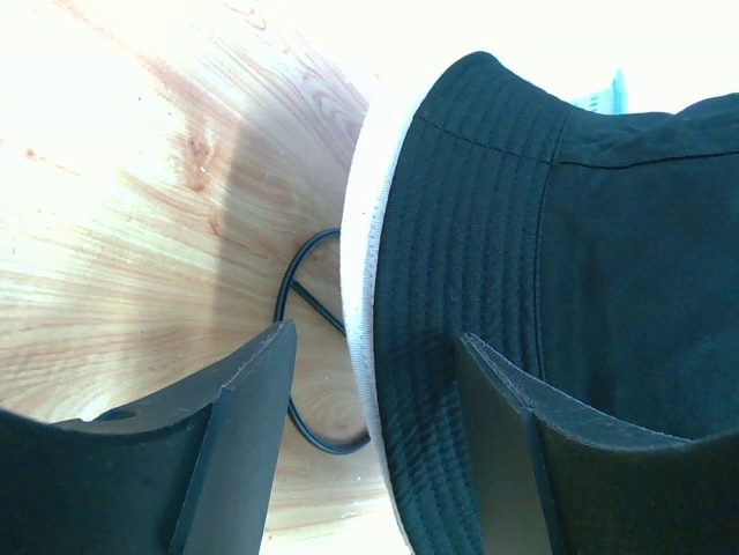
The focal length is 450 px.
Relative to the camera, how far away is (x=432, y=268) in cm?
15.3

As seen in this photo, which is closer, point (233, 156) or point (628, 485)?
point (628, 485)

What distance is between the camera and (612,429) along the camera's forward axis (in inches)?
2.84

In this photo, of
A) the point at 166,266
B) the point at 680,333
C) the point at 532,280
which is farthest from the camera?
the point at 166,266

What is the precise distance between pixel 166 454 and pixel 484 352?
0.084m

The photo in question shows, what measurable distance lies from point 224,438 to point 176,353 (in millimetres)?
120

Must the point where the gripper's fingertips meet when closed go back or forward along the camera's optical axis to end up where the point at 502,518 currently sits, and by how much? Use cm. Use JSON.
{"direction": "back", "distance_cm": 5.9}

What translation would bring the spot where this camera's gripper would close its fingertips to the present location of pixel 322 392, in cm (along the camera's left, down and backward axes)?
(3.2, 4.9, -12.4)

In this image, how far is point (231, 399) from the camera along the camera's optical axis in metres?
0.086

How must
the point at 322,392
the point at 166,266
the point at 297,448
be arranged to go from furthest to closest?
the point at 322,392
the point at 297,448
the point at 166,266

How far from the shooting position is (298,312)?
10.21 inches

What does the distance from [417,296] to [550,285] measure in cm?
4.4

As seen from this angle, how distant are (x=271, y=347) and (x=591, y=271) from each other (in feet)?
0.337

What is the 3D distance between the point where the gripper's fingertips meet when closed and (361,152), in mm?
66

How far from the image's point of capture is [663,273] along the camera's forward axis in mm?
135

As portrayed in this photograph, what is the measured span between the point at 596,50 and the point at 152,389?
2.497ft

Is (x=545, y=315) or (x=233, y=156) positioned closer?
(x=545, y=315)

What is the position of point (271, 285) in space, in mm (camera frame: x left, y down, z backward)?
(56, 2, -243)

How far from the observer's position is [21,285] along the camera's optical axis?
143 mm

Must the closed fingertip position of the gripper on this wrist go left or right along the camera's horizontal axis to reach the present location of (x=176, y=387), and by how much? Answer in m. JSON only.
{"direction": "left", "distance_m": 0.040}

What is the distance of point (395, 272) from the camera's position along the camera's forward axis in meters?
0.151

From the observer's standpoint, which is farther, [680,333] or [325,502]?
[325,502]

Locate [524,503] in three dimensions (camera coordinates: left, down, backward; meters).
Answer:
(-0.026, 0.038, -0.078)

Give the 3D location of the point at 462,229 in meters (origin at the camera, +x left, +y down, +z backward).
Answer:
(-0.030, -0.018, -0.156)

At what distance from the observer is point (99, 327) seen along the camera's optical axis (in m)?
0.163

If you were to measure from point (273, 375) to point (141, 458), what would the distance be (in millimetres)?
65

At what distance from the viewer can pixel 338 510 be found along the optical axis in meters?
0.278
